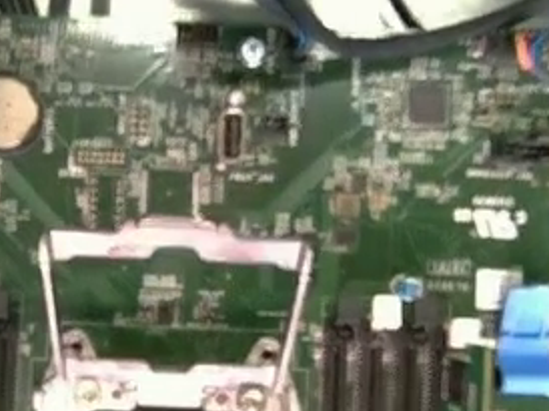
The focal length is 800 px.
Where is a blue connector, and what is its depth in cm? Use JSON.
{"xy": [533, 315], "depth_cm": 22.4}
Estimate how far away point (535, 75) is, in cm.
21.5
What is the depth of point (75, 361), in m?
0.223
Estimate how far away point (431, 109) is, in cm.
23.1
